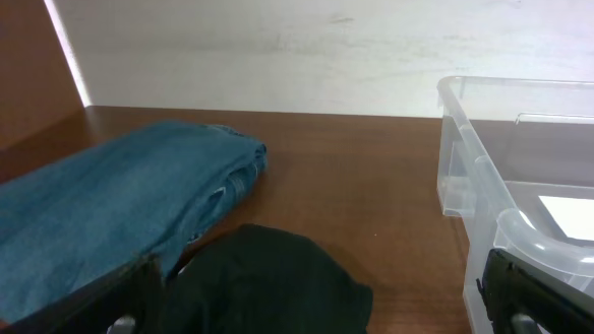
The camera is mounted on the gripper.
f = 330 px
Of the two objects the black garment at (260,283) and the jeans at (116,205), the closer one to the fingertips is the black garment.
From the camera's view, relative to the container at (543,186), the jeans at (116,205) is on the left.
The answer for where the container at (543,186) is vertically in the image relative to the black garment at (260,283) is up.
the container at (543,186) is the destination; in depth from the camera, the black garment at (260,283) goes farther
